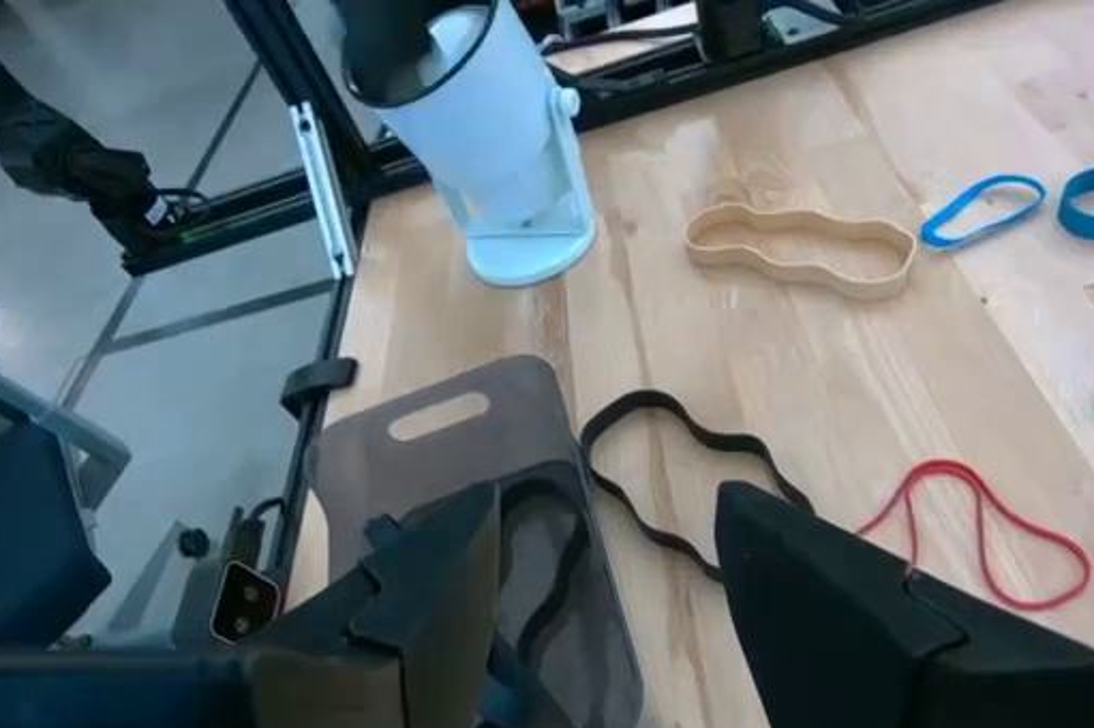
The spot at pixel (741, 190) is 0.0 centimetres above the table.
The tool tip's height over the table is 22.8 centimetres.
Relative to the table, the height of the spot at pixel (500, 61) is 16.0 centimetres.
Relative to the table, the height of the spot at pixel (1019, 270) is 0.0 centimetres.
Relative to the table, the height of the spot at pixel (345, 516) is 3.1 centimetres.
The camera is 32.2 centimetres above the table.
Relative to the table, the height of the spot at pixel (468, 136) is 12.8 centimetres.
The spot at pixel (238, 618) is 3.5 centimetres above the table.
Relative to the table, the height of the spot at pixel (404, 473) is 2.3 centimetres.
